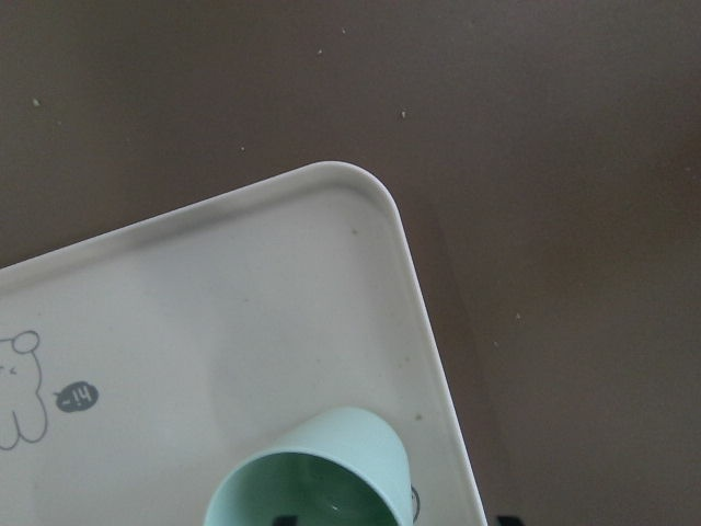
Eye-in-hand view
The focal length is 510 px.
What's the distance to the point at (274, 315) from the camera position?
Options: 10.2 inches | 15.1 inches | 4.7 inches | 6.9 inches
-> 10.2 inches
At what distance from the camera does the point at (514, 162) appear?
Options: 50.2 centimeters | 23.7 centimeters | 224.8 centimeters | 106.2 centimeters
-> 23.7 centimeters
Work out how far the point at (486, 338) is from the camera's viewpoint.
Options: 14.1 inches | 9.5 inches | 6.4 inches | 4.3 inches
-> 9.5 inches
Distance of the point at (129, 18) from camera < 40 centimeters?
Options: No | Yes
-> Yes
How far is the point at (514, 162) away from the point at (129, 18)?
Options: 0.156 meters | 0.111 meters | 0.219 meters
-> 0.219 meters
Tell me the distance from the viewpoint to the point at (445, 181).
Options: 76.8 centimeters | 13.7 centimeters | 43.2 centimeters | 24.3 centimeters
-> 24.3 centimeters
